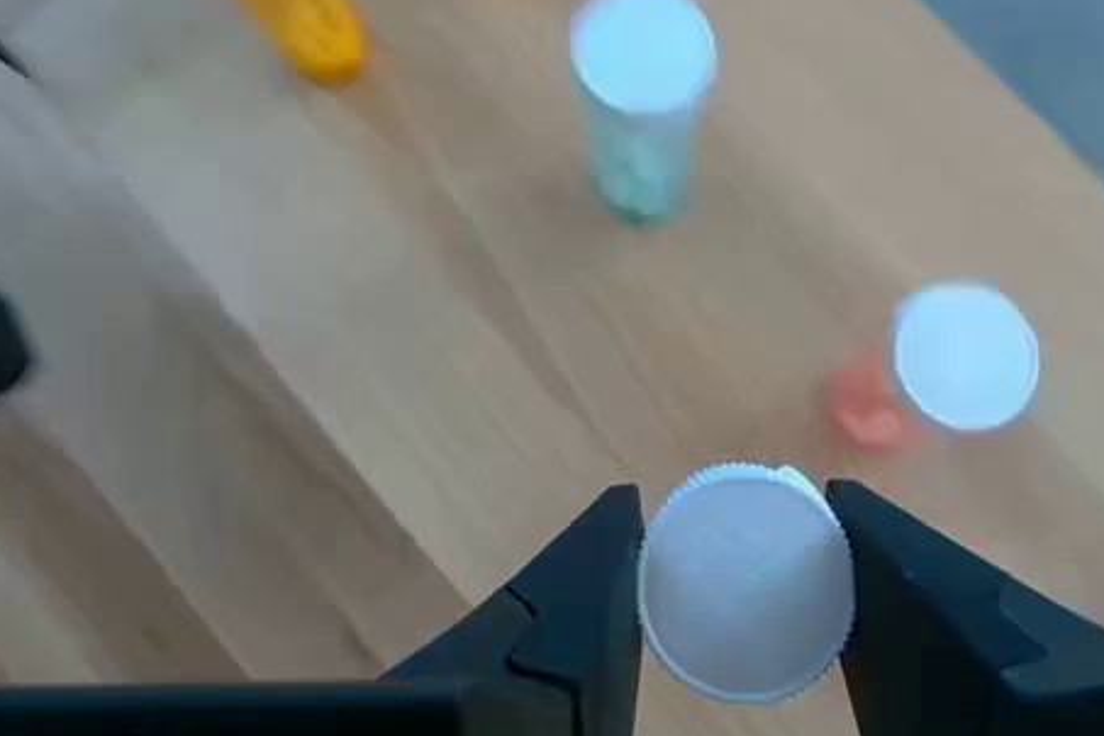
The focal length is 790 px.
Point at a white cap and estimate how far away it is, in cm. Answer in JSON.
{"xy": [742, 564], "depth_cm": 8.7}
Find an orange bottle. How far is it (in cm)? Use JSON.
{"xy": [320, 52], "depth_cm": 20.0}
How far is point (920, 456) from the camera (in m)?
0.197
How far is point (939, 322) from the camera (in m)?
0.139
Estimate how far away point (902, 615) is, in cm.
7.7
